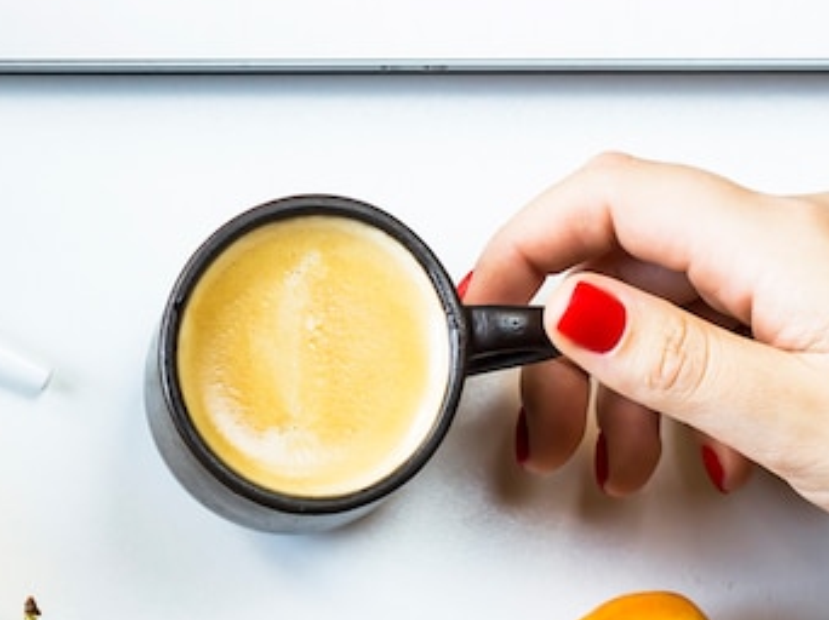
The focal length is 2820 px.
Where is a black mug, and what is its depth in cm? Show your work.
Location: (316, 364)
Edge pixels: (156, 441), (524, 306)
Apparent size = √((524 - 156)² + (441 - 306)²) = 392 px
Physical size ≈ 8.8 cm
Distance = focal length · physical size / apparent size = 2820 · 8.8 / 392 = 63.3 cm
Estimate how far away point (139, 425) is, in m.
0.680
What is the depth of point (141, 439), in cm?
67.9
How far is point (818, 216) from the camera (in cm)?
63.8
